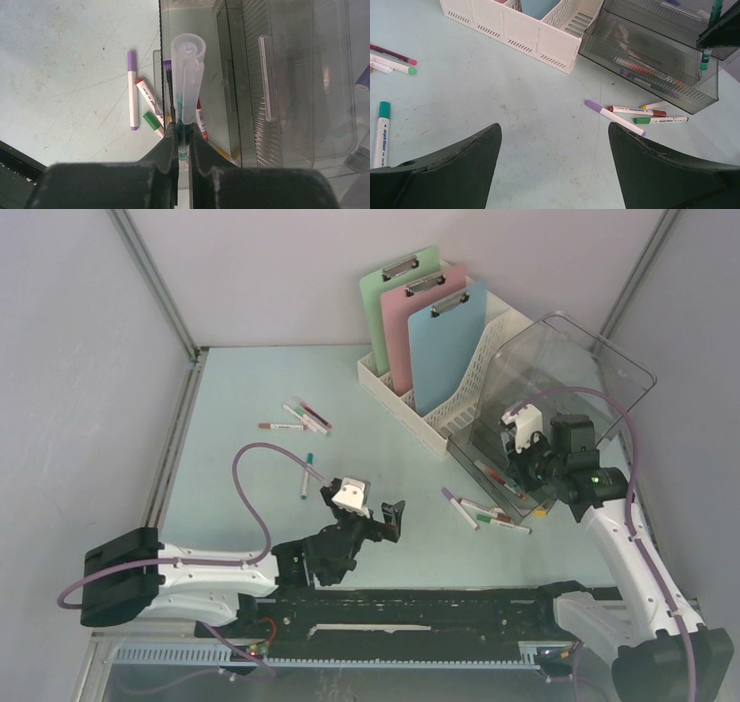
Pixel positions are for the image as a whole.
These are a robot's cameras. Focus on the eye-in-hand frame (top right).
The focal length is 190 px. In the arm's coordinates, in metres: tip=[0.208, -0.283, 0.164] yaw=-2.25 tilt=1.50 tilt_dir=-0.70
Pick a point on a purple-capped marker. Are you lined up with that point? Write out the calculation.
Purple-capped marker: pixel (614, 117)
Where the gripper would land if it went straight down: (534, 177)
Error right in the picture ≈ 0.143 m
Error up in the picture ≈ 0.112 m
Picture right, in the arm's axes = (cos(yaw), sin(yaw)) = (cos(-2.25), sin(-2.25)) = (-0.628, -0.778)
Picture up, in the arm's axes = (-sin(yaw), cos(yaw)) = (0.778, -0.628)
Move = error right × picture right + error up × picture up = 0.143 × (-0.628, -0.778) + 0.112 × (0.778, -0.628) = (-0.003, -0.182) m
Goal = tip + move = (0.208, -0.283) + (-0.003, -0.182) = (0.205, -0.465) m
Distance to move = √((-0.003)² + (-0.182)²) = 0.182 m
Lined up (within 0.02 m)? 0.182 ≥ 0.02, so no
